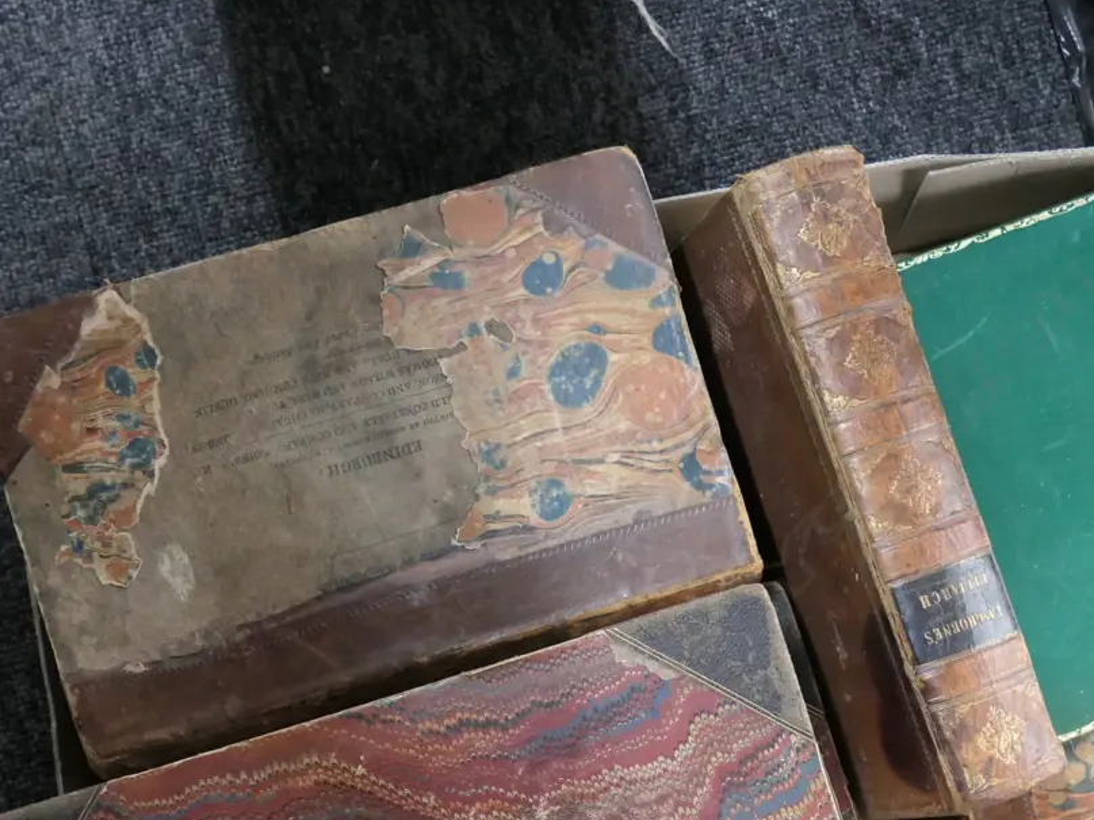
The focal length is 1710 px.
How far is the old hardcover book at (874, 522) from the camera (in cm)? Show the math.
Opposite edges: (762, 167), (975, 806)
Real size ≈ 24.0 cm
Size in pixels = sqrt((975 - 762)^2 + (806 - 167)^2) = 674 px
Depth = focal length * real size / size in pixels = 1710 * 24.0 / 674 = 60.9 cm
